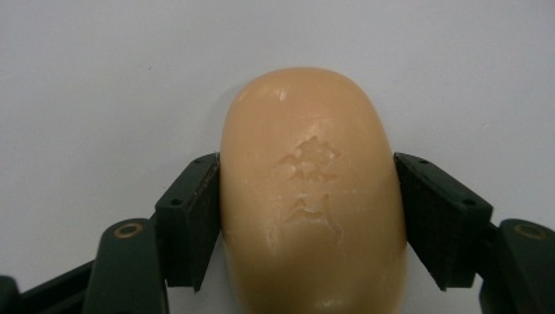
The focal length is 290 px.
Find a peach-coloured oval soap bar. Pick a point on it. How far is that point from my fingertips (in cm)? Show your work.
Where the fingertips would meet: pixel (301, 176), depth: about 11.4 cm
Peach-coloured oval soap bar: pixel (313, 223), depth: about 7.5 cm
Ahead = object depth - fingertip depth = 7.5 - 11.4 = -3.9 cm
Right of the fingertips: about 0.0 cm
Down from the fingertips: about 1.0 cm
Straight-line distance = sqrt(ahead^2 + right^2 + down^2) = sqrt((-3.9)^2 + 0.0^2 + 1.0^2) = 4.0 cm
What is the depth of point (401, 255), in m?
0.082
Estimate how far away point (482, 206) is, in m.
0.066
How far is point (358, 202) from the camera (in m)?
0.078
